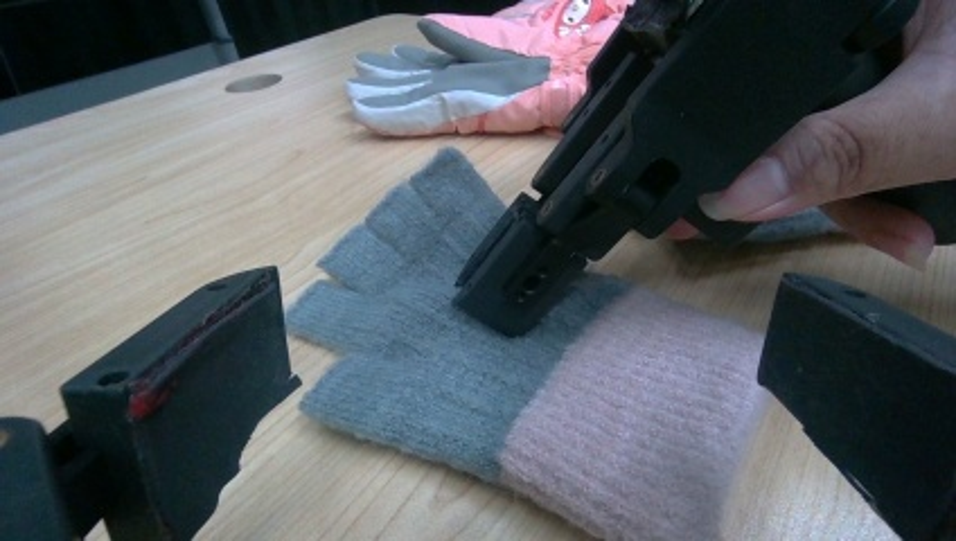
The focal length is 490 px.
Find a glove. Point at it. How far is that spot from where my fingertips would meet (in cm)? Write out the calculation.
Where the fingertips would meet: at (522, 298), depth ≈ 11.2 cm
Glove: at (596, 411), depth ≈ 12.4 cm
Forward = object depth - fingertip depth = 12.4 - 11.2 = 1.2 cm
Right of the fingertips ≈ 2.0 cm
Down from the fingertips ≈ 2.9 cm
Distance = sqrt(forward^2 + right^2 + down^2) = sqrt(1.2^2 + 2.0^2 + 2.9^2) = 3.7 cm
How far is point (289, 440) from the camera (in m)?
0.146
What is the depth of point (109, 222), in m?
0.260
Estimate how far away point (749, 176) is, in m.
0.115
